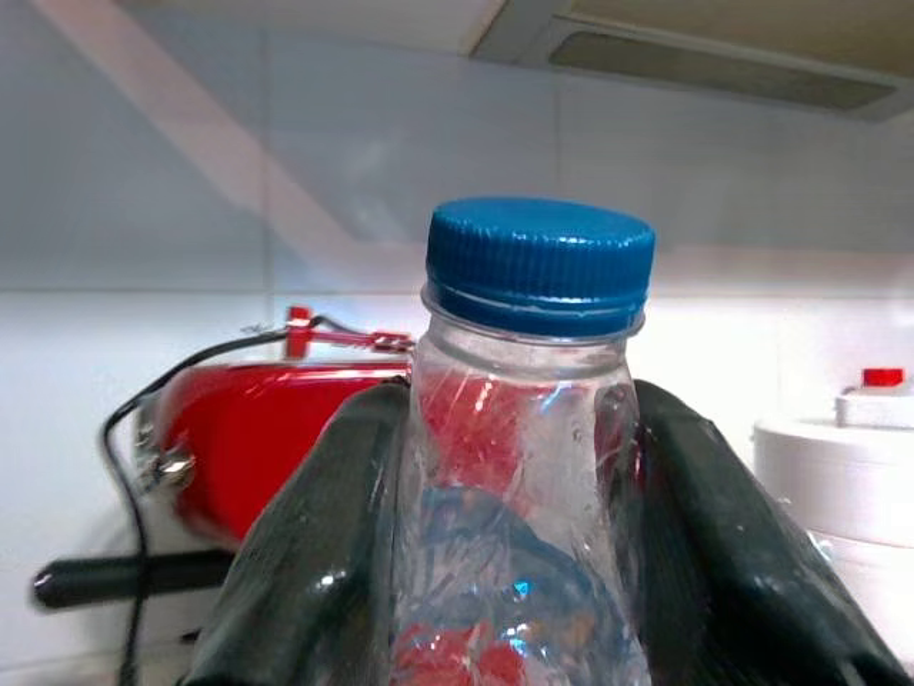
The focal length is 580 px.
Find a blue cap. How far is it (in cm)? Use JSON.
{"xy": [541, 263], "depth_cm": 6.5}
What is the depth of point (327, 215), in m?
0.495
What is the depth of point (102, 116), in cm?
43.7
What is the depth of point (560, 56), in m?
0.546
